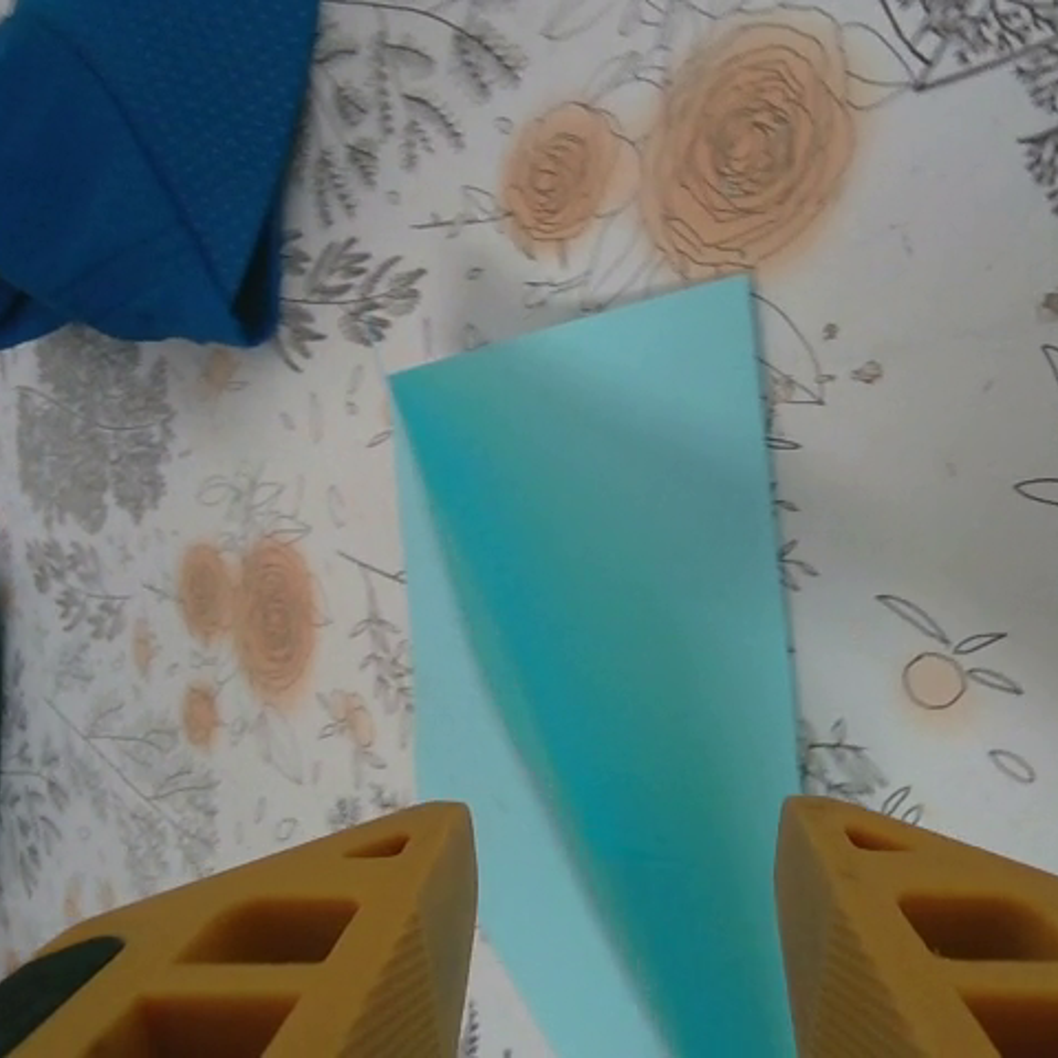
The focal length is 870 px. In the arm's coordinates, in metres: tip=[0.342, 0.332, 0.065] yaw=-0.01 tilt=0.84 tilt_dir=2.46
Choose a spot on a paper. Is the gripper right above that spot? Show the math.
Paper: at (607, 704)
Going straight down, the gripper lands at: (841, 758)
Error right in the picture ≈ -0.046 m
Error up in the picture ≈ 0.004 m
Picture right, in the arm's axes = (cos(yaw), sin(yaw)) = (cos(-0.01), sin(-0.01)) = (1.000, -0.010)
Picture up, in the arm's axes = (-sin(yaw), cos(yaw)) = (0.010, 1.000)
Move = error right × picture right + error up × picture up = -0.046 × (1.000, -0.010) + 0.004 × (0.010, 1.000) = (-0.046, 0.004) m
Goal = tip + move = (0.342, 0.332) + (-0.046, 0.004) = (0.296, 0.336) m
Distance to move = √((-0.046)² + 0.004²) = 0.046 m
Lined up (within 0.02 m)? 0.046 ≥ 0.02, so no
